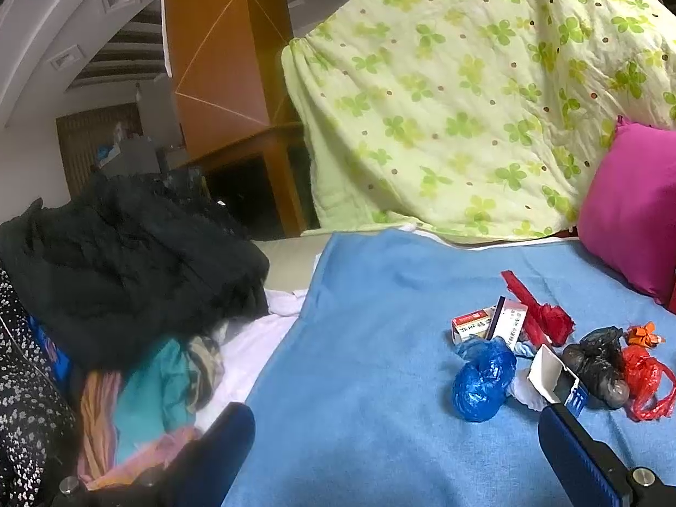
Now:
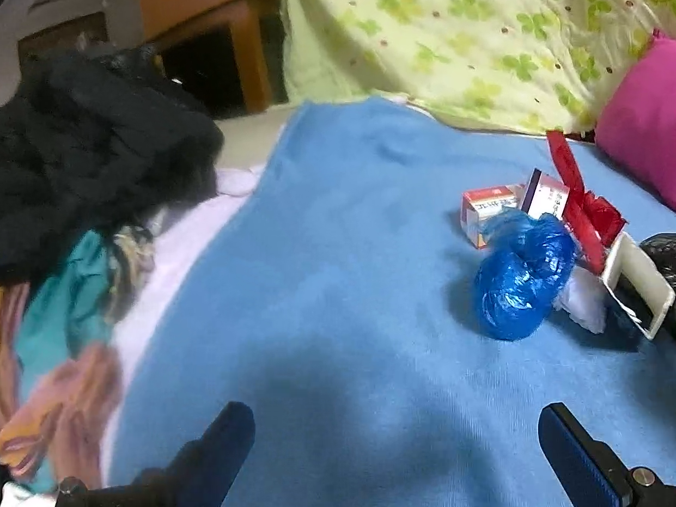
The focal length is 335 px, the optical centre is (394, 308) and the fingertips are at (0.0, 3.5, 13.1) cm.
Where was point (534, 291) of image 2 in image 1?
[484, 390]
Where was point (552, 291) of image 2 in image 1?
[498, 389]
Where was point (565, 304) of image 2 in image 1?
[513, 394]
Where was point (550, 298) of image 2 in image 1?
[502, 392]
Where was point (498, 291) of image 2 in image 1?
[464, 392]
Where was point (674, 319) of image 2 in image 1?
[600, 394]
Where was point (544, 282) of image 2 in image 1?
[491, 384]
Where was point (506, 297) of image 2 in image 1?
[470, 395]
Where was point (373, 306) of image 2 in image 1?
[390, 406]
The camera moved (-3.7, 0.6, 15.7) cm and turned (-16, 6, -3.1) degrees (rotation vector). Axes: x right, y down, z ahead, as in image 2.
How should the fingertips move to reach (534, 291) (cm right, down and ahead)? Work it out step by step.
Same point in image 1: (484, 390)
Lens distortion: small
Without the rotation = (484, 390) rotated by (16, -6, 3.1) degrees = (443, 298)
Shift in x = 443 - 534 = -91 px
Pixels from centre = 443 - 394 = 49 px
Depth = (focal length * move right - pixels from centre * move ahead) / shift = (335 * (-3.7) - 49 * 15.7) / (-91) = (-1239.5 - 769.3) / (-91) = -2008.8 / (-91) = 22.1 cm
Right of the camera ~ 9.9 cm
Down from the camera ~ -1.2 cm
Offset = (right, down, depth) - fingertips = (9.9, -1.2, 22.1) - (0.0, 3.5, 13.1) = (9.9, -4.7, 9.0) cm
Is that point where the fingertips would close? no
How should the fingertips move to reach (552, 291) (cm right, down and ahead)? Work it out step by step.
Same point in image 1: (498, 389)
Lens distortion: small
Without the rotation = (498, 389) rotated by (16, -6, 3.1) degrees = (456, 297)
Shift in x = 456 - 552 = -96 px
Pixels from centre = 456 - 394 = 62 px
Depth = (focal length * move right - pixels from centre * move ahead) / shift = (335 * (-3.7) - 62 * 15.7) / (-96) = (-1239.5 - 973.4) / (-96) = -2212.9 / (-96) = 23.1 cm
Right of the camera ~ 11.9 cm
Down from the camera ~ -1.3 cm
Offset = (right, down, depth) - fingertips = (11.9, -1.3, 23.1) - (0.0, 3.5, 13.1) = (11.9, -4.8, 10.0) cm
Is that point where the fingertips would close? no
